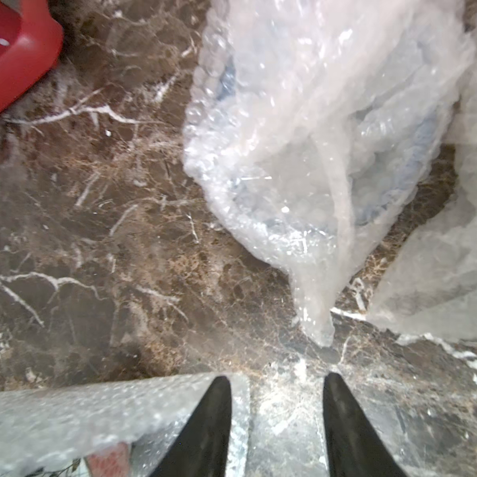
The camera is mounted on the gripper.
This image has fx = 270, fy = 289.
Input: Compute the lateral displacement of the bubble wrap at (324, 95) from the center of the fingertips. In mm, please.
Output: right by 18 mm
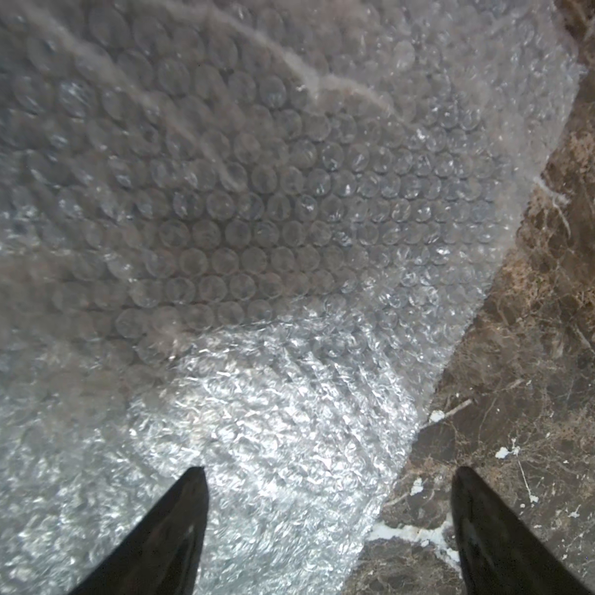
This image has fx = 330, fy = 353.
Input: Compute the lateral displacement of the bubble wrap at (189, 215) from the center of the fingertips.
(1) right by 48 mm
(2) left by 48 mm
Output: (2) left by 48 mm
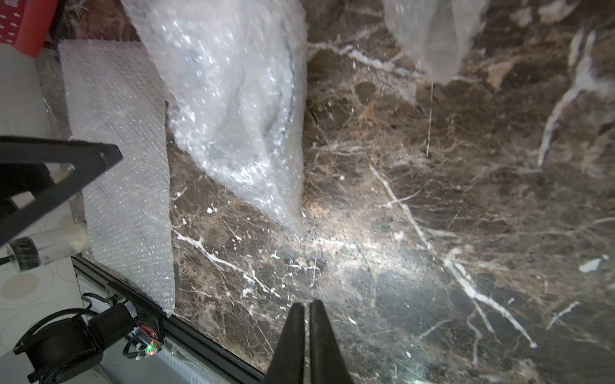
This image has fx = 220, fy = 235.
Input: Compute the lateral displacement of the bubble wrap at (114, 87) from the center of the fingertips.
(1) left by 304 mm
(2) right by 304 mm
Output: (1) left by 304 mm
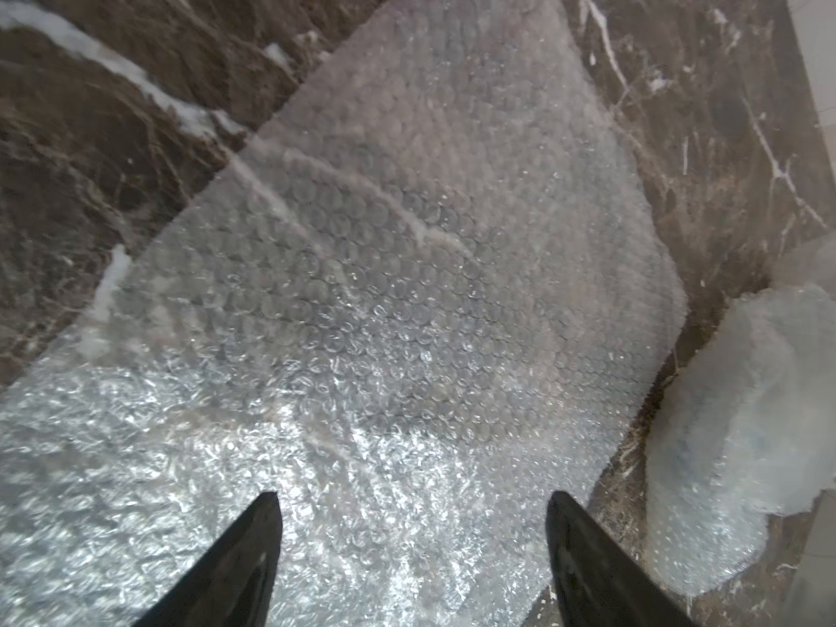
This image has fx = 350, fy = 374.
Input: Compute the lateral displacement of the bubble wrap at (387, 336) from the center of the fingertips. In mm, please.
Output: left by 12 mm
